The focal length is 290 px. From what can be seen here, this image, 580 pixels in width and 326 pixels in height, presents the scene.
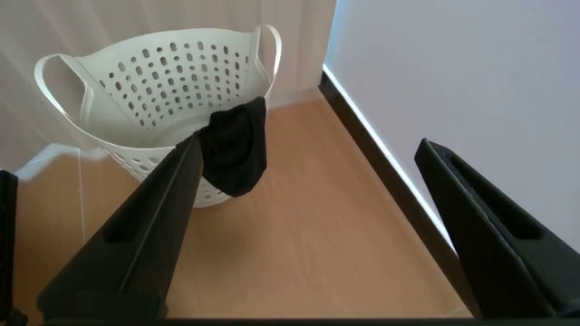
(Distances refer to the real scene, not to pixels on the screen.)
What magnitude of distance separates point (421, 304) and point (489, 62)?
559 mm

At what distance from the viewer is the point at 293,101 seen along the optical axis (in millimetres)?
1081

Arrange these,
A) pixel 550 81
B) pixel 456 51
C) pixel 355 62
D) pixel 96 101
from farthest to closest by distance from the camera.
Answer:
pixel 355 62 > pixel 96 101 > pixel 456 51 > pixel 550 81

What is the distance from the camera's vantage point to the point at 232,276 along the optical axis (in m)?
0.726

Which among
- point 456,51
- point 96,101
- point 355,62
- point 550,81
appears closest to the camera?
point 550,81

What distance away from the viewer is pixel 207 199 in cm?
76.1

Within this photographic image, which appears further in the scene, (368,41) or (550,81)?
(368,41)

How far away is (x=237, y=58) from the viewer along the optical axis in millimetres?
774

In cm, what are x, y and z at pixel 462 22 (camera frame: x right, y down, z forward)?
(31.6, -25.0, 51.6)

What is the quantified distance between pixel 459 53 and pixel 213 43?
57.2 centimetres

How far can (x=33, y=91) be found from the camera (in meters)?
0.680

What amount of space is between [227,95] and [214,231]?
40.0 centimetres

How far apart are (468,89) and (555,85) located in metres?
0.140

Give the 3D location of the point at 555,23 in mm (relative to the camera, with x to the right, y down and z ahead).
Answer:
(371, -189, 396)

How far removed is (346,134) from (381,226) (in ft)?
1.111

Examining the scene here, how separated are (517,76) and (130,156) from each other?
2.223 ft

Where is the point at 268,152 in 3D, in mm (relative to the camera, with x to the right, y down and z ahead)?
(-55, -31, 946)

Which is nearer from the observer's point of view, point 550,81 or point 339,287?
point 550,81

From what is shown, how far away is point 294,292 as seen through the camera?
711mm

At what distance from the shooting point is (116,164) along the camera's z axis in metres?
0.897

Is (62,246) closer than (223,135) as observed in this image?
No

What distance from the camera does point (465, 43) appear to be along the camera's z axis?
0.524 m

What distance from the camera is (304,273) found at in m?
0.738
